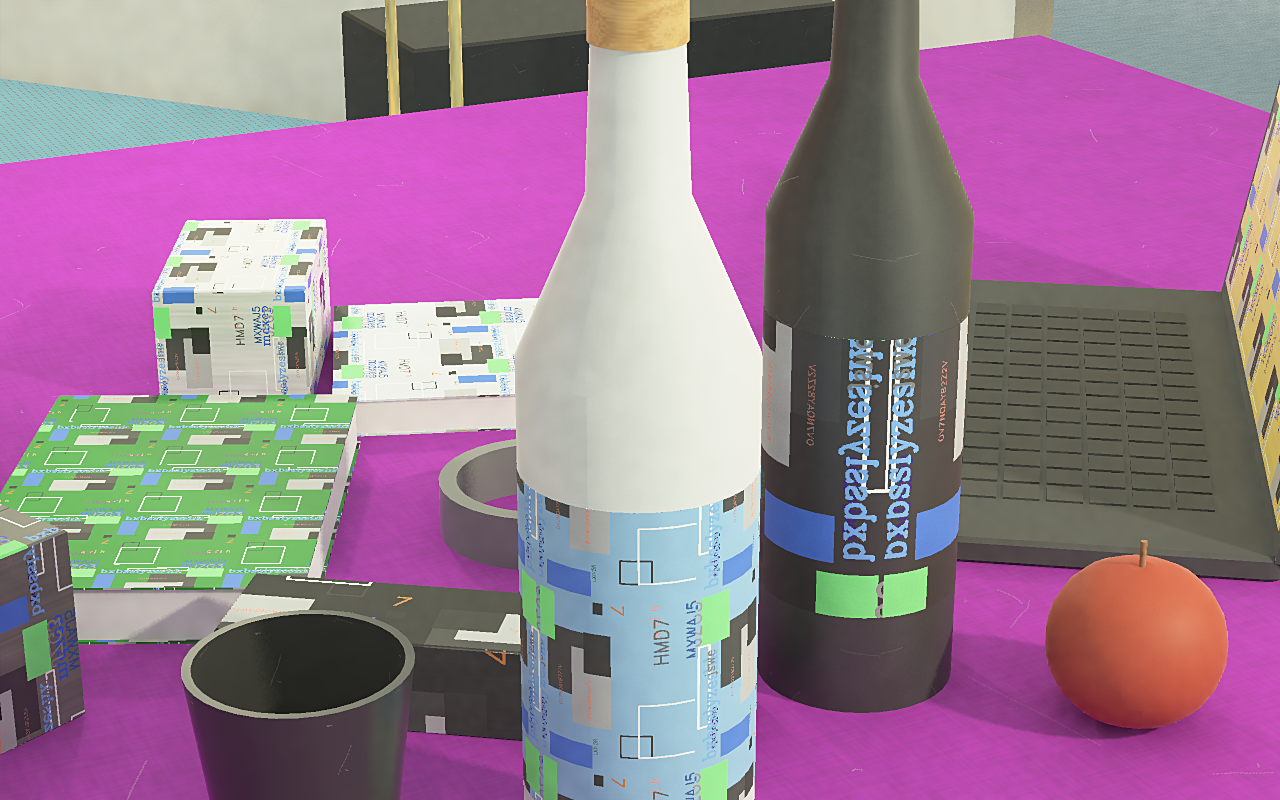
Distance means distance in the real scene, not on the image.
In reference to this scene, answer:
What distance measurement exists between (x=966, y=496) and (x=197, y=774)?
376 millimetres

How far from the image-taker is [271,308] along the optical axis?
1.17 meters

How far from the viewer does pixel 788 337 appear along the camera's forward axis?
863 millimetres

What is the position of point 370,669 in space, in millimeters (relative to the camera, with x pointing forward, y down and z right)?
(785, 89, -89)

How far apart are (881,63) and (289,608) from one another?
0.30 m

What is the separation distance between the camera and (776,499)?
891 millimetres

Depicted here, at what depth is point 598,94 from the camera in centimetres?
69.1

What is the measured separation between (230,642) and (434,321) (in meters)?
0.49

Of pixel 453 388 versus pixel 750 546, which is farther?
pixel 453 388

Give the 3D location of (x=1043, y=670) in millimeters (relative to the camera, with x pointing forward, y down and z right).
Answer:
(934, 106, 158)

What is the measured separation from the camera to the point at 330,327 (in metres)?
1.29

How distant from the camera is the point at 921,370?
0.86 m

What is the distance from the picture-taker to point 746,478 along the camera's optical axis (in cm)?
72.5

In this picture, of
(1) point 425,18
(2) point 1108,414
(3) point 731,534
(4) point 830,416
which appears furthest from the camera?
(1) point 425,18

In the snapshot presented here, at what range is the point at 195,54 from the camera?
4.22 meters

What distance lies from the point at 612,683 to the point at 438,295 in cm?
65.0

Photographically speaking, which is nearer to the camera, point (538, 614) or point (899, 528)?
point (538, 614)
